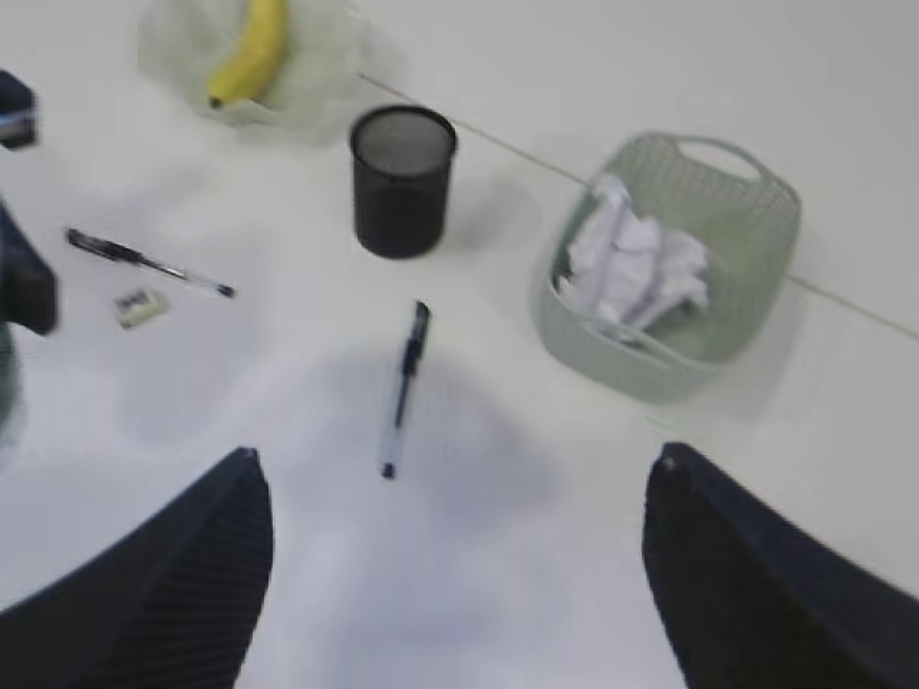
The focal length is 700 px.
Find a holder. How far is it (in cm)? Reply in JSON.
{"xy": [402, 180], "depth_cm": 51.3}
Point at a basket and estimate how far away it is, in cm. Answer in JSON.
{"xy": [747, 216], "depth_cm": 57.8}
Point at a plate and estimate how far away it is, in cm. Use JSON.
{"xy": [323, 71], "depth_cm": 72.8}
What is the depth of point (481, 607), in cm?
44.7
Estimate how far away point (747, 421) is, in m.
0.534
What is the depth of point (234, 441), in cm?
49.6
